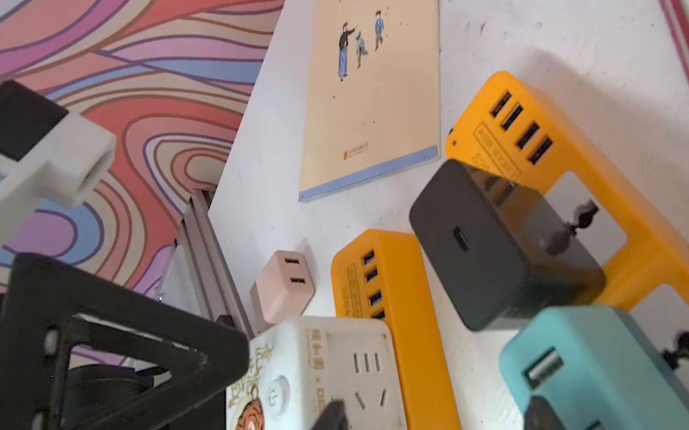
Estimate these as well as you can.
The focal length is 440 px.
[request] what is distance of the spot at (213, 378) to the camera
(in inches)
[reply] 7.6in.
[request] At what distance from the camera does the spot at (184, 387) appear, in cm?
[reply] 18.8cm.
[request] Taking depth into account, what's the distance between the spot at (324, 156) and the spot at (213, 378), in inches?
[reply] 8.0in.
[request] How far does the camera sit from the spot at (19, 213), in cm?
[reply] 22.6cm.
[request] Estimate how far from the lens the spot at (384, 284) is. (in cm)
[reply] 24.0cm.
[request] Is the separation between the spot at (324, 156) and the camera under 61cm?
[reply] Yes.
